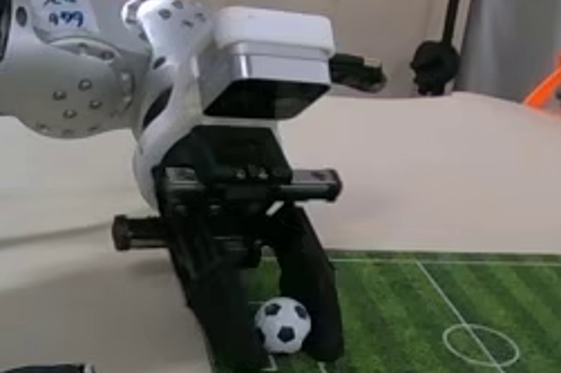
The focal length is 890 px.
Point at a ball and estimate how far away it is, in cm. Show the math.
Pixel: (280, 322)
Edge pixels: (282, 298), (282, 354)
Size in the image = 354 - 298 = 56 px
True size ~ 2.2 cm
Distance from the camera = focal length * true size / size in the image = 890 * 2.2 / 56 = 35.0 cm
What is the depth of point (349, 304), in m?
0.406
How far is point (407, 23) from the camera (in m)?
1.261
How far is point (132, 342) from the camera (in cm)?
35.2
